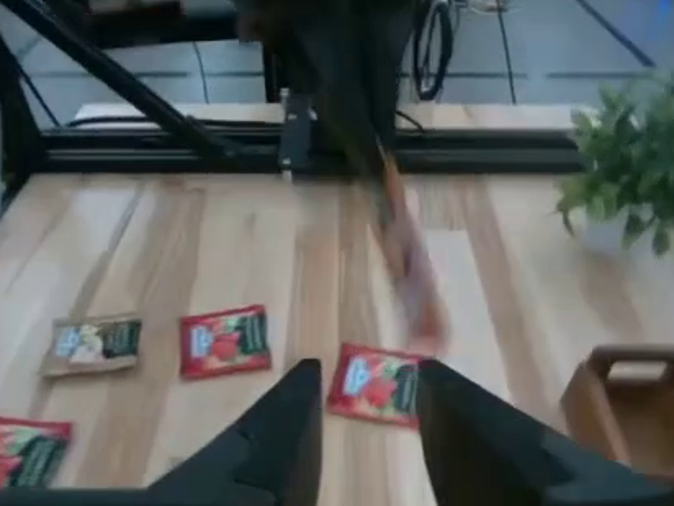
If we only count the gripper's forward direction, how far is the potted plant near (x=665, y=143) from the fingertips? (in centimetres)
34.0 cm
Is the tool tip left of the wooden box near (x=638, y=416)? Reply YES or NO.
YES
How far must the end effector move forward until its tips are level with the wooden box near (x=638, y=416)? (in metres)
0.226 m
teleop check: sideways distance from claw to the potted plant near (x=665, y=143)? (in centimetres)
Right: 26.4 cm
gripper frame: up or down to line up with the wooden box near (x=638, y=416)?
Down
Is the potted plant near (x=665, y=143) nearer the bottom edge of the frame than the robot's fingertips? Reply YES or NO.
NO
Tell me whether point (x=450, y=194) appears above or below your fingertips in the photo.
Above
